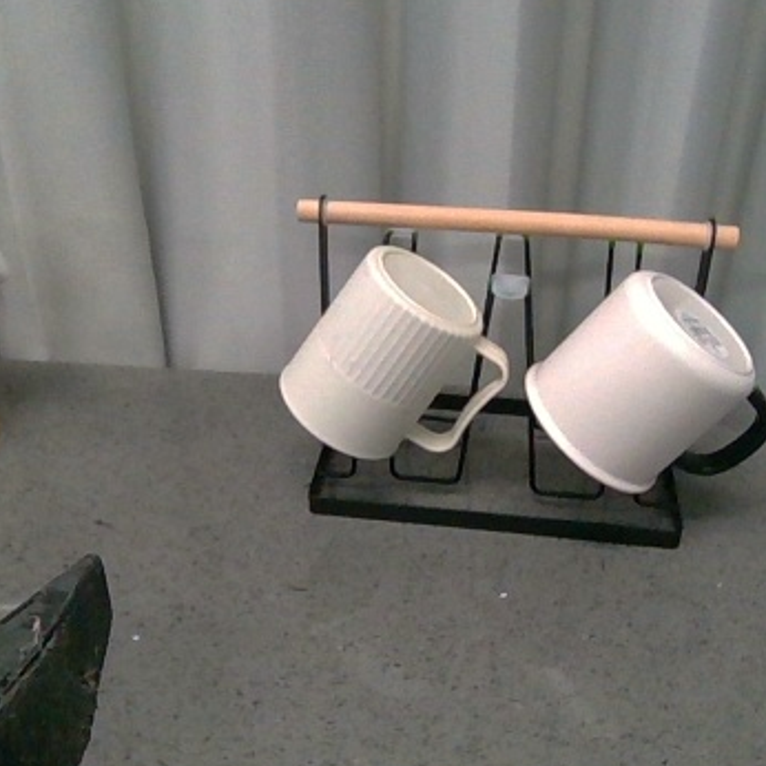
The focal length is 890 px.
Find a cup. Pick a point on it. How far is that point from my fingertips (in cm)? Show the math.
Where the fingertips would meet: at (451, 578), depth ≈ 10.0 cm
Cup: at (397, 335), depth ≈ 46.0 cm
Ahead = object depth - fingertip depth = 46.0 - 10.0 = 36.0 cm
Right of the fingertips ≈ 0.0 cm
Down from the fingertips ≈ -4.6 cm
Distance = sqrt(ahead^2 + right^2 + down^2) = sqrt(36.0^2 + 0.0^2 + (-4.6)^2) = 36.3 cm
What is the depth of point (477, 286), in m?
0.547
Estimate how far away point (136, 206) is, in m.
0.636
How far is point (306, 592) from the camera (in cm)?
48.9
